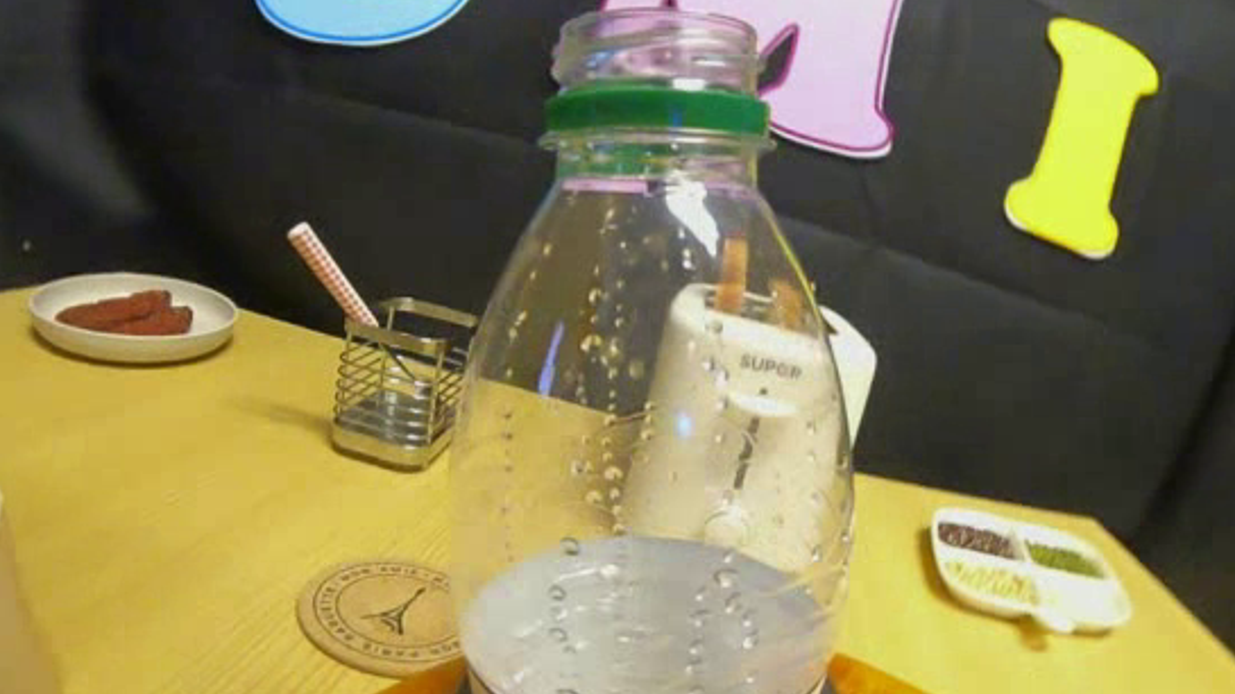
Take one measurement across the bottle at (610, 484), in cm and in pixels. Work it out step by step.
Actual size ≈ 5.5 cm
Opposite edges: (452, 484), (850, 484)
Apparent size = 850 − 452 = 398 px
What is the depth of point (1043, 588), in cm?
43.6
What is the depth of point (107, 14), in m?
0.692
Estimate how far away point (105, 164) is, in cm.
74.9
